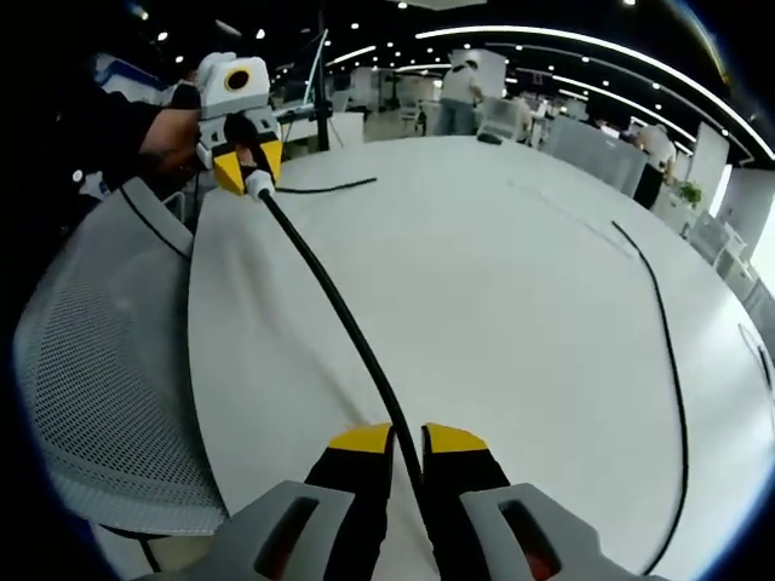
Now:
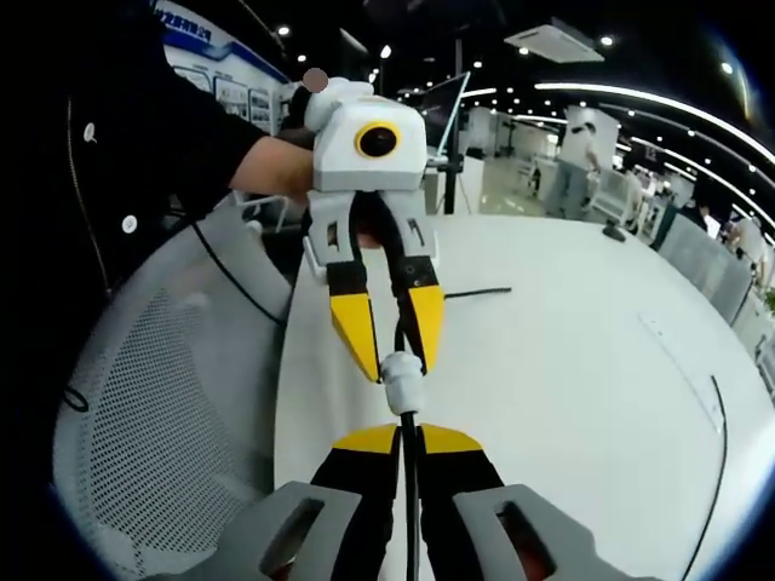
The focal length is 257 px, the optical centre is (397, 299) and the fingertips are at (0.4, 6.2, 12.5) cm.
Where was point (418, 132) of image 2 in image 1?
[257, 69]
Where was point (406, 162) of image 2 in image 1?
[256, 88]
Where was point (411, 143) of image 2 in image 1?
[258, 76]
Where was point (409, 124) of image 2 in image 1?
[256, 64]
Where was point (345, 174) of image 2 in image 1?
[220, 104]
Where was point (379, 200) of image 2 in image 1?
[242, 116]
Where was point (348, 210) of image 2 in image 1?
[219, 125]
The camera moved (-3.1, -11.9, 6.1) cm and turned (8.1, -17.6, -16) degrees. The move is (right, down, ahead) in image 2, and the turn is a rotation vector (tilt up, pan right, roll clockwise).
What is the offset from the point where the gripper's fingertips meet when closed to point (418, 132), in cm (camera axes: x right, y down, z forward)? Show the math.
Same point in image 1: (257, 69)
Lens distortion: too large to triangulate
Estimated depth ≈ 13.8 cm
Right of the camera ≈ 1.3 cm
Down from the camera ≈ -10.7 cm
From the fingertips = (right, down, depth) − fingertips = (1.3, -10.7, 13.8) − (0.4, 6.2, 12.5) = (0.9, -16.9, 1.3) cm
Between the fingers? no
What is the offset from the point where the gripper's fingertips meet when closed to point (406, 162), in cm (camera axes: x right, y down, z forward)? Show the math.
Same point in image 1: (256, 88)
Lens distortion: too large to triangulate
Estimated depth ≈ 15.2 cm
Right of the camera ≈ 0.6 cm
Down from the camera ≈ -9.0 cm
From the fingertips = (right, down, depth) − fingertips = (0.6, -9.0, 15.2) − (0.4, 6.2, 12.5) = (0.2, -15.2, 2.7) cm
Between the fingers? no
